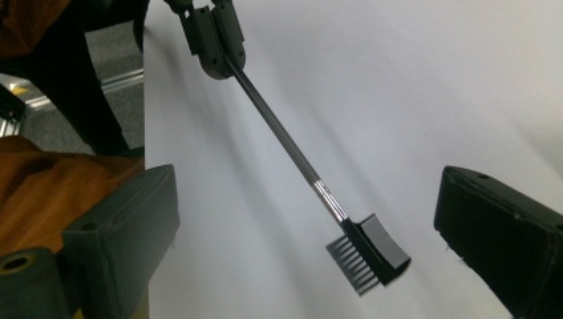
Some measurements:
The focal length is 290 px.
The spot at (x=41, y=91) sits 38.3 centimetres from the camera.
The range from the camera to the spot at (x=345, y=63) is 27.9 centimetres.
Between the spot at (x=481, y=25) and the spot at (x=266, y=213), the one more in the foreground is the spot at (x=266, y=213).
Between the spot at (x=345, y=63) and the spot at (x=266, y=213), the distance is 16.7 centimetres.
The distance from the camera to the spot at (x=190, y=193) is 22.2 centimetres.
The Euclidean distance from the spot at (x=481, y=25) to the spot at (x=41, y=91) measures 53.3 centimetres.
